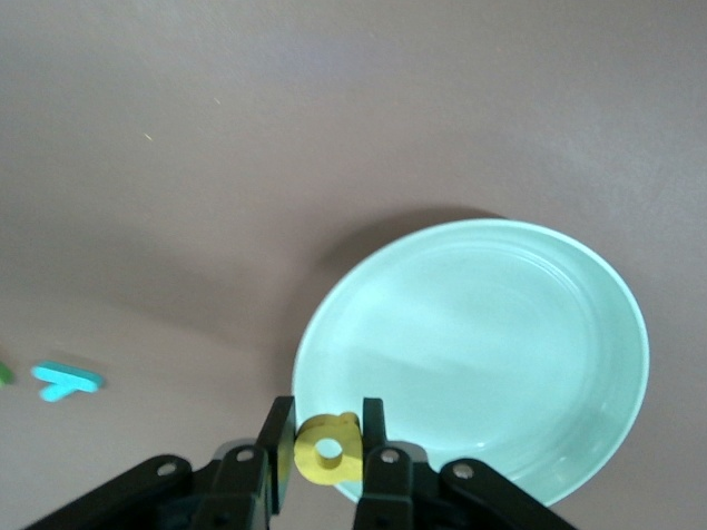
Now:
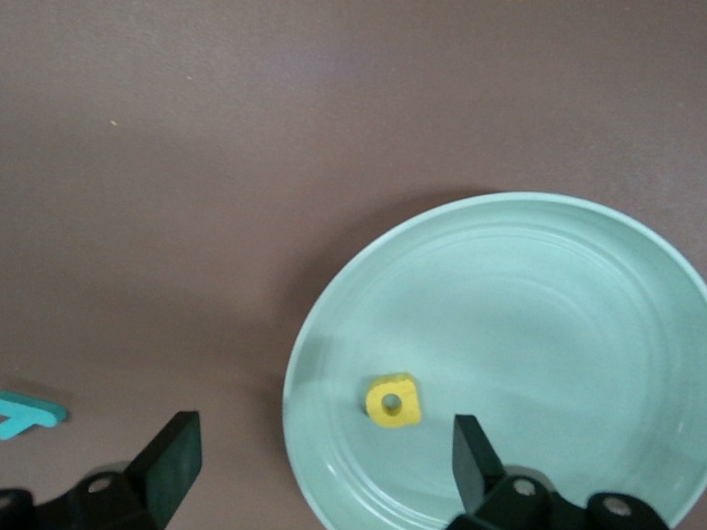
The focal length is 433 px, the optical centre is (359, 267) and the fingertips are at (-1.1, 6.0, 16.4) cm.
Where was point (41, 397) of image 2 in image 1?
[80, 368]
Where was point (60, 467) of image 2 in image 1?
[98, 424]
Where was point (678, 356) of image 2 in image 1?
[609, 348]
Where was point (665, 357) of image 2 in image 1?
[600, 348]
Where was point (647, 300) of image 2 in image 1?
[590, 304]
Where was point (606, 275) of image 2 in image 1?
[560, 283]
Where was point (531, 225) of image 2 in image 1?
[504, 242]
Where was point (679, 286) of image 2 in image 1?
[614, 296]
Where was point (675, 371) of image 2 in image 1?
[606, 359]
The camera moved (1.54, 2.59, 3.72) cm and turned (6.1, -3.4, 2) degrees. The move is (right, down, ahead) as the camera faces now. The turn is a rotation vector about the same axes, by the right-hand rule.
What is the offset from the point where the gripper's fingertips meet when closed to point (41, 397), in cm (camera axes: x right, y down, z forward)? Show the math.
Same point in image 1: (80, 368)
Lens distortion: small
Corrected for the turn = (80, 368) rotated by (-6.1, 3.4, -2) degrees = (111, 423)
Shift in x = 111 − 41 = 70 px
Pixels from centre = 111 − 359 = -248 px
Depth = (focal length × move right − pixels from centre × move ahead) ÷ shift = (433 × 1.54 − (-248) × 3.72) ÷ 70 = (666.82 − (-922.56)) ÷ 70 = 1589.38 ÷ 70 = 22.7 cm
Right of the camera ≈ -16.9 cm
Down from the camera ≈ 6.9 cm
Offset = (right, down, depth) − fingertips = (-16.9, 6.9, 22.7) − (-1.1, 6.0, 16.4) = (-15.8, 0.9, 6.3) cm
Is that point where the fingertips would close? no
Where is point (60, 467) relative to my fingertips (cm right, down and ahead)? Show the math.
Same point in image 1: (98, 424)
Lens distortion: small
Corrected for the turn = (98, 424) rotated by (-6.1, 3.4, -2) degrees = (127, 481)
Shift in x = 127 − 60 = 67 px
Pixels from centre = 127 − 359 = -232 px
Depth = (focal length × move right − pixels from centre × move ahead) ÷ shift = (433 × 1.54 − (-232) × 3.72) ÷ 67 = (666.82 − (-863.04)) ÷ 67 = 1529.86 ÷ 67 = 22.8 cm
Right of the camera ≈ -15.9 cm
Down from the camera ≈ 10.6 cm
Offset = (right, down, depth) − fingertips = (-15.9, 10.6, 22.8) − (-1.1, 6.0, 16.4) = (-14.8, 4.6, 6.4) cm
Is that point where the fingertips would close? no
